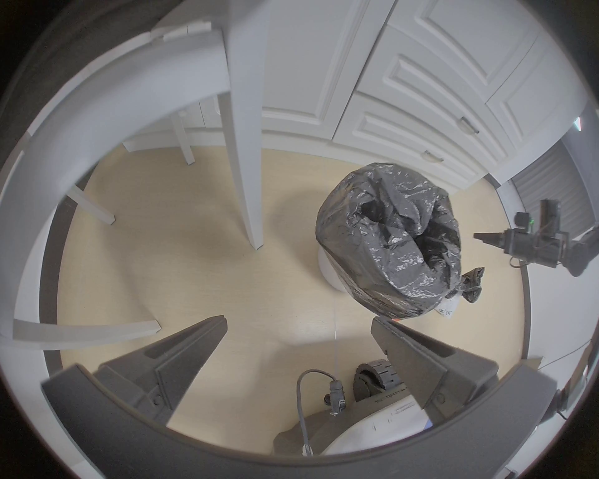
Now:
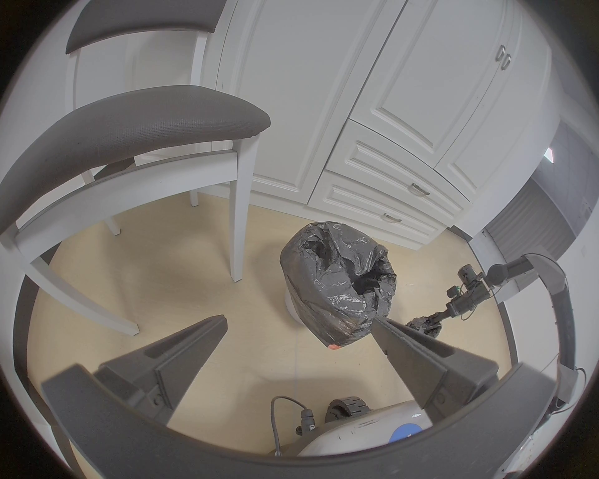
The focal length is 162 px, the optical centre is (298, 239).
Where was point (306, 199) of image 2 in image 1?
[331, 132]
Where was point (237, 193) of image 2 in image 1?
[236, 123]
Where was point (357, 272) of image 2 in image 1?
[418, 232]
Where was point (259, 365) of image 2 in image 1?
[296, 342]
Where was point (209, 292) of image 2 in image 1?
[227, 267]
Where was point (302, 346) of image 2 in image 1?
[341, 315]
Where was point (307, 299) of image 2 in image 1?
[363, 281]
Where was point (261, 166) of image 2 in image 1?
[267, 94]
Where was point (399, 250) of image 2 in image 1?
hidden
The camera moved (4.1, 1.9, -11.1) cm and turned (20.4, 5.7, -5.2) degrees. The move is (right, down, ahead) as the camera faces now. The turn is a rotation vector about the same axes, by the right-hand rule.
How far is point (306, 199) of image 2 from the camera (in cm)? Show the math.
Same point in image 1: (331, 132)
Lens distortion: too large to triangulate
Estimated depth ≈ 64.2 cm
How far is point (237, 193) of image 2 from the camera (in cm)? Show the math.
Same point in image 1: (236, 123)
Lens distortion: too large to triangulate
Estimated depth ≈ 23.0 cm
